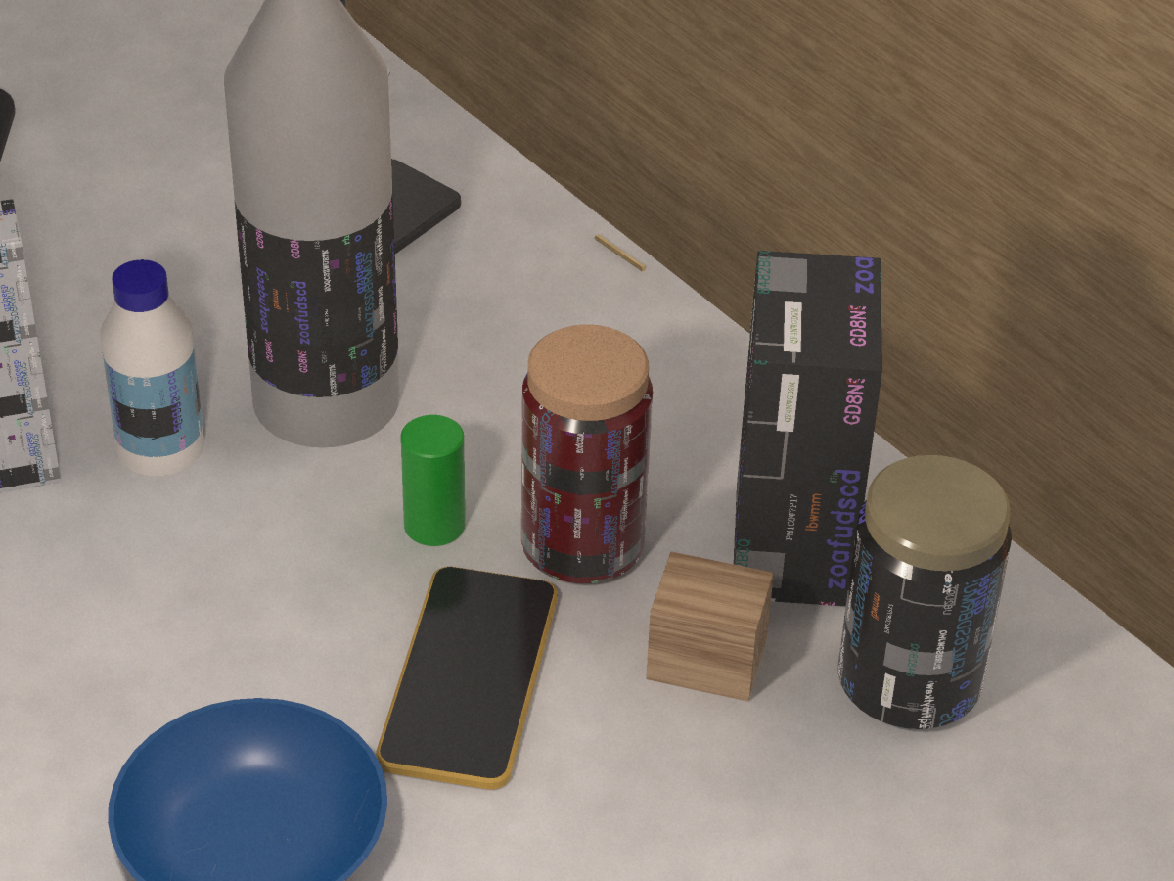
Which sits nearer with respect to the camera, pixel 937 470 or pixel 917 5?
pixel 937 470

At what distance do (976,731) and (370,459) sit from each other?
389 millimetres

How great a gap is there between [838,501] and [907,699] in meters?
0.111

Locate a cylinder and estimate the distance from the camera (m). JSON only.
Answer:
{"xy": [433, 480], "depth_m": 1.393}

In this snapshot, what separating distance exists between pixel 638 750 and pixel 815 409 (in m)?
0.201

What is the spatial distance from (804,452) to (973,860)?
0.226 m

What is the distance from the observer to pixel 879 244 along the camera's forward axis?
6.270ft

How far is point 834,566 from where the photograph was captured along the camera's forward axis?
1.382m

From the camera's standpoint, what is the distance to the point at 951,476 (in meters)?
1.286

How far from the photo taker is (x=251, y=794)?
1.292 metres

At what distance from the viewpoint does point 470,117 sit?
5.673ft

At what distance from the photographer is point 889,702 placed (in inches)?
52.08

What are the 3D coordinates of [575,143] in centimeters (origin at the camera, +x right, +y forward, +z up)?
(-1.0, 219.7, 25.8)

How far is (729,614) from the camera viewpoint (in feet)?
4.343

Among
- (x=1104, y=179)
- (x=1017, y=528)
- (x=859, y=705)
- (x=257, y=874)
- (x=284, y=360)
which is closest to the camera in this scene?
(x=257, y=874)

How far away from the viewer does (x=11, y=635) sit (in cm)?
137.3

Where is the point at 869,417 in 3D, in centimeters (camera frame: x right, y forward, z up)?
(14.5, 130.5, 1.2)

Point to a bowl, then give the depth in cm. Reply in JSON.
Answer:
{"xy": [248, 797], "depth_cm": 129.1}

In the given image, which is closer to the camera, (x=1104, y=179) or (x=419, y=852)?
(x=419, y=852)
